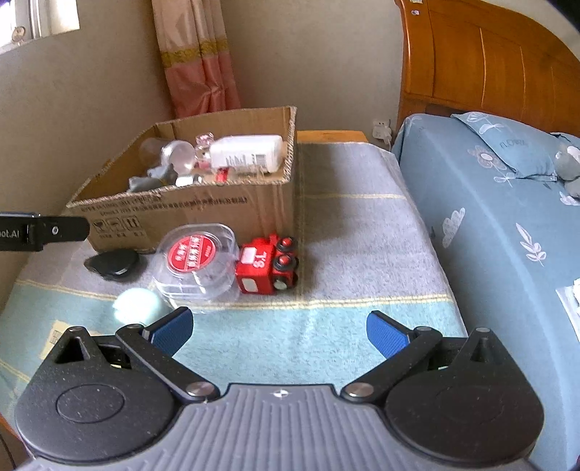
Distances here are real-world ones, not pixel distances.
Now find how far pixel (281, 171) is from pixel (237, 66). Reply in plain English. Around 96.4 cm, point to point.
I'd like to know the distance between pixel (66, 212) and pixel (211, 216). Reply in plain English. They're about 34.2 cm apart.
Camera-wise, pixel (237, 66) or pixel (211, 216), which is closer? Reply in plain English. Pixel (211, 216).
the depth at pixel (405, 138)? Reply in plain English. About 92.0 cm.
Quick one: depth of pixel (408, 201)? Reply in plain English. Around 32.6 cm.
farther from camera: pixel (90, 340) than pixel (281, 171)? No.
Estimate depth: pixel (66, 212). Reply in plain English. The depth is 36.7 cm.
